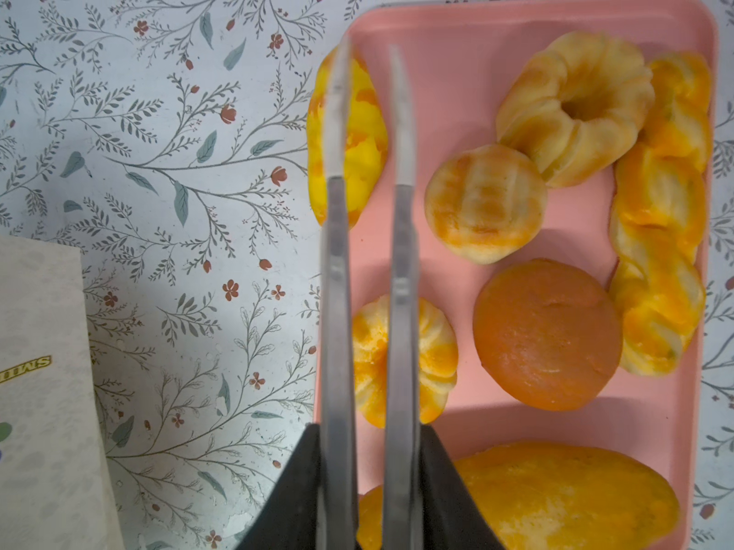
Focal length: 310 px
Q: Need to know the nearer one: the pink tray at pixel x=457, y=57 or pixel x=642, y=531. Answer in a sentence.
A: I'd say pixel x=642, y=531.
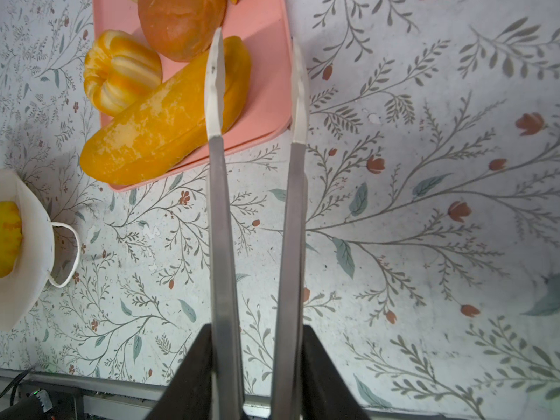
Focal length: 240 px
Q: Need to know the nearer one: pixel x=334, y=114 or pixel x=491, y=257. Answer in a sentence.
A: I'd say pixel x=491, y=257.
